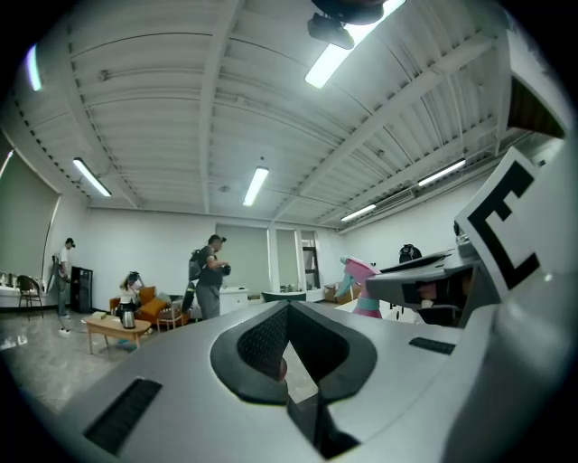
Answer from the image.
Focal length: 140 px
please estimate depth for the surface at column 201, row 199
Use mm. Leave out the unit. 2902
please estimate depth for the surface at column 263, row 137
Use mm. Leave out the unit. 1670
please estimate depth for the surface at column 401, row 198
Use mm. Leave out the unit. 3091
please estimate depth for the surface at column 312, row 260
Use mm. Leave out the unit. 4973
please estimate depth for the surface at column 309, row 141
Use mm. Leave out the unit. 1800
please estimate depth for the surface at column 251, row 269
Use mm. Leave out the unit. 3732
